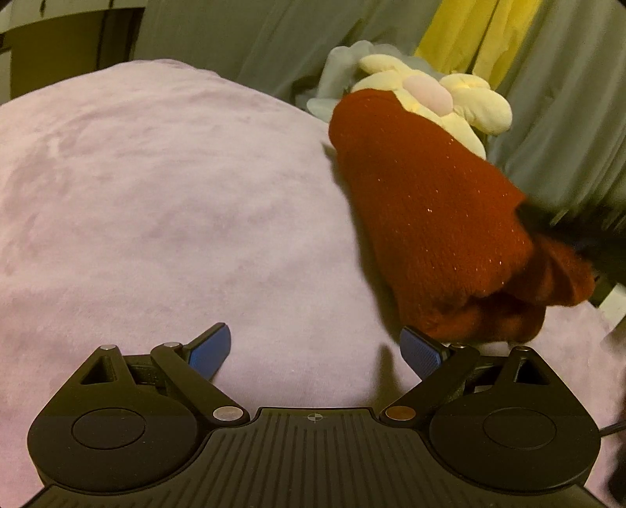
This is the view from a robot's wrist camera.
Prompt: The point at (x=393, y=348) or the point at (x=524, y=58): which one is farther away from the camera?
Response: point at (x=524, y=58)

Prompt: Judging from the image, how far is the point at (x=306, y=340) from the point at (x=393, y=348), in metres? Digits only.
Response: 0.062

Prompt: Of the two, the point at (x=251, y=221) and the point at (x=114, y=276), which one is farther back?
Response: point at (x=251, y=221)

Prompt: Say how far the point at (x=251, y=221) is from the point at (x=524, y=58). Give it in metres. Digits only.
Response: 1.158

Prompt: whats closer to the camera the point at (x=166, y=306) or the point at (x=448, y=95)
Response: point at (x=166, y=306)

Prompt: If you stretched a string from the point at (x=448, y=95) straight to the point at (x=166, y=306), how long would it be, in metres? Digits only.
Response: 0.879

